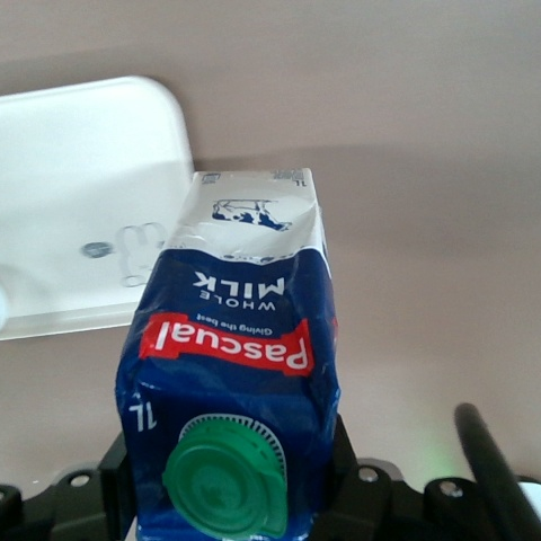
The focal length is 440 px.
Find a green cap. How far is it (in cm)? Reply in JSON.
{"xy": [225, 476], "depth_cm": 11.9}
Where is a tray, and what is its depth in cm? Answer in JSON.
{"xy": [36, 157], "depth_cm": 35.6}
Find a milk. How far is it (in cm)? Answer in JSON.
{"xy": [232, 371], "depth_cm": 13.3}
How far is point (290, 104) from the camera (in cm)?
34.5
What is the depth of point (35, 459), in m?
0.548
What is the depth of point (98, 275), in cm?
41.2
